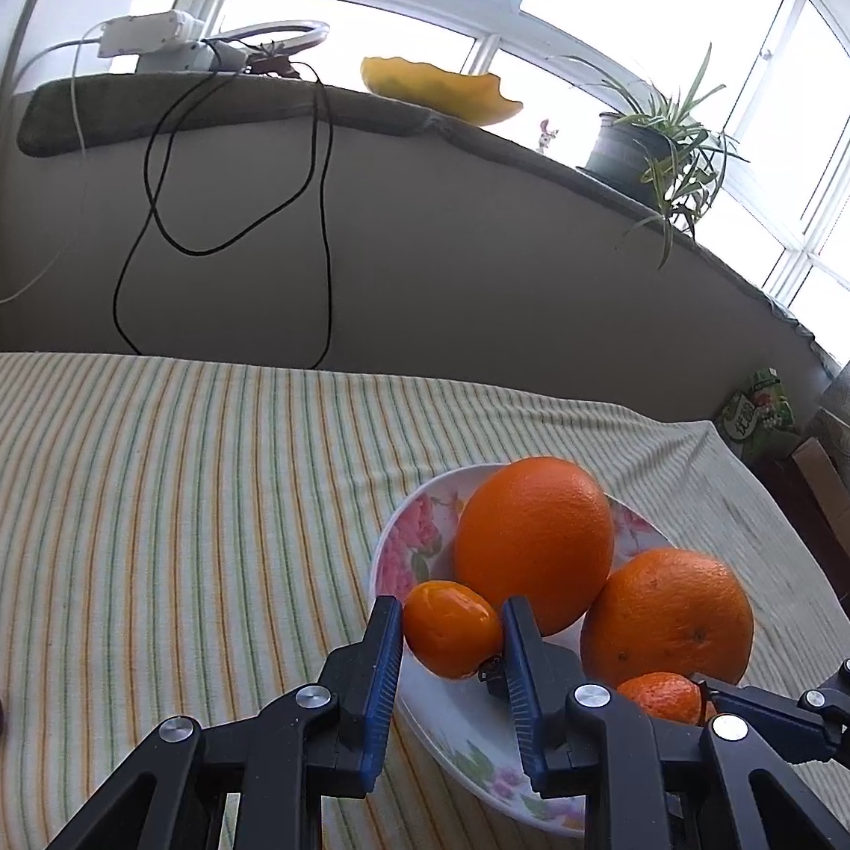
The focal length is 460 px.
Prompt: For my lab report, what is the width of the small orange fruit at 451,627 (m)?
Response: 0.023

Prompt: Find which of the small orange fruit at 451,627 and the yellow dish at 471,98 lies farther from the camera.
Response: yellow dish

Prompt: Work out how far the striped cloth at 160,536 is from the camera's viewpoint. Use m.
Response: 0.165

